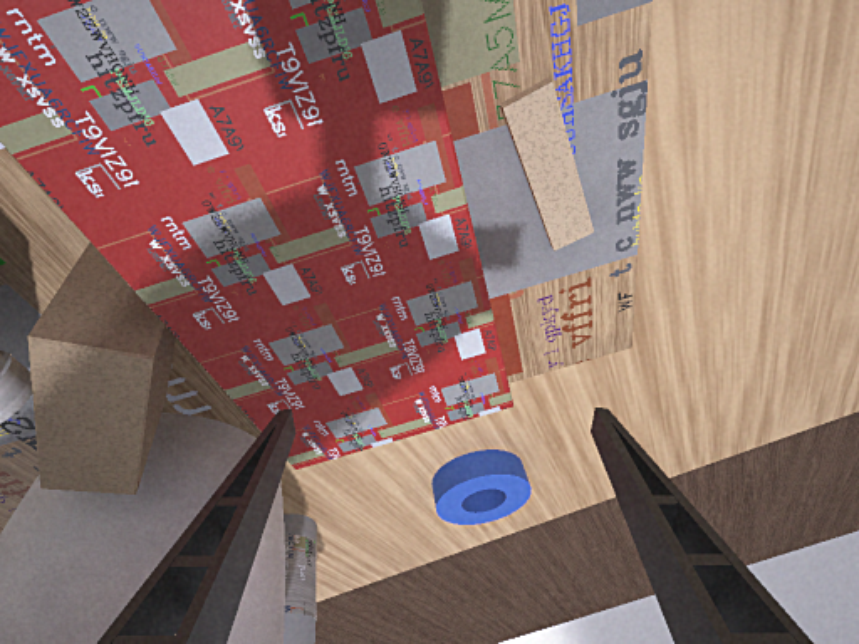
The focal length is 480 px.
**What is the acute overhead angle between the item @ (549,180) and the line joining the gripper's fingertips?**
65°

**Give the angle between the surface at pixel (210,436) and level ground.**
82°

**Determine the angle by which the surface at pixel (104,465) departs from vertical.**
90°

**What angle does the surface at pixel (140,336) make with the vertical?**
0°

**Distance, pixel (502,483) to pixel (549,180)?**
21 cm

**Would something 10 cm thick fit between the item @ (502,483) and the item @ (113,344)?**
Yes

